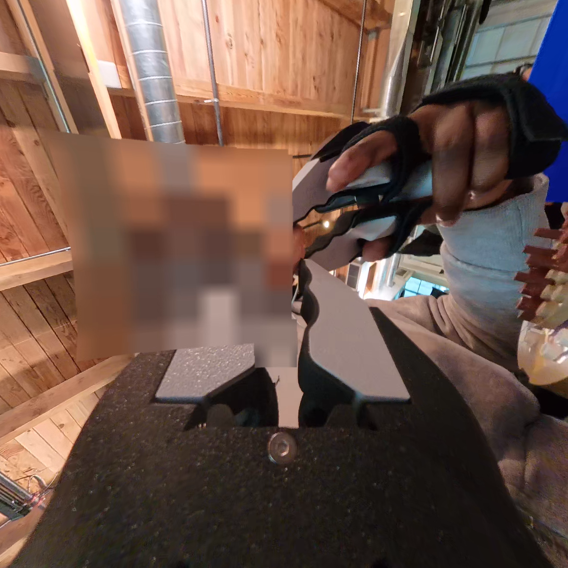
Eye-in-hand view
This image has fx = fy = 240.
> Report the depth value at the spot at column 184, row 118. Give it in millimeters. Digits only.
2412
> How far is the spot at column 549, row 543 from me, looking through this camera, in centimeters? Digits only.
13.2
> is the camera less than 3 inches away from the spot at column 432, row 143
No.
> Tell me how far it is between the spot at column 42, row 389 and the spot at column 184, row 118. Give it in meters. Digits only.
3.024
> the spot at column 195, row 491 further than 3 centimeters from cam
Yes.
